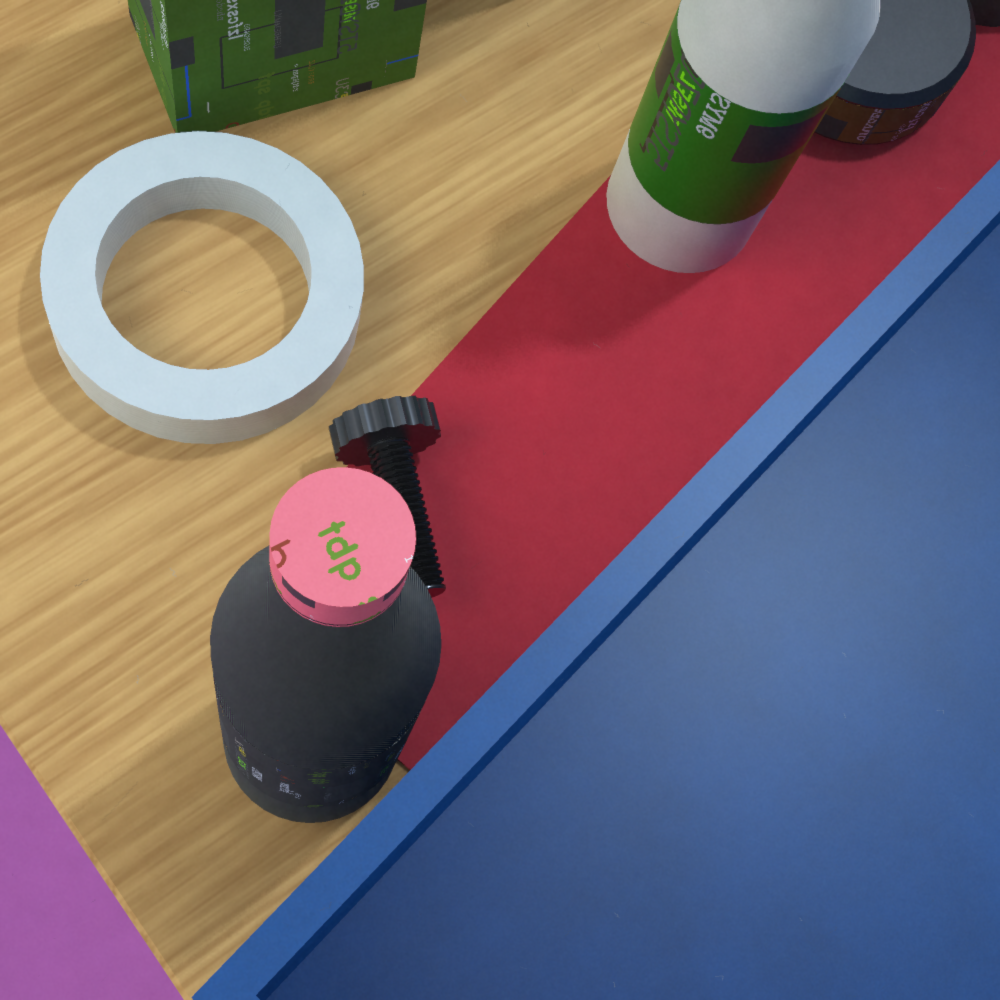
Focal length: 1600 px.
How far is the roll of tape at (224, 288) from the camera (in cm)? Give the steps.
Real span ≈ 11.2 cm
Edges: (40, 276), (361, 298)
Span in pixels = √((361 - 40)² + (298 - 276)²) = 322 px
Depth = focal length · real span / span in pixels = 1600 · 11.2 / 322 = 55.7 cm
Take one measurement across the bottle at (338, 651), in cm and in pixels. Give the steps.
Real span ≈ 5.9 cm
Edges: (221, 595), (428, 694)
Span in pixels = √((428 - 221)² + (694 - 595)²) = 229 px
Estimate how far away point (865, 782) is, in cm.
56.6
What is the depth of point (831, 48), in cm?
48.9
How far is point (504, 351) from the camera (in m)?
0.60
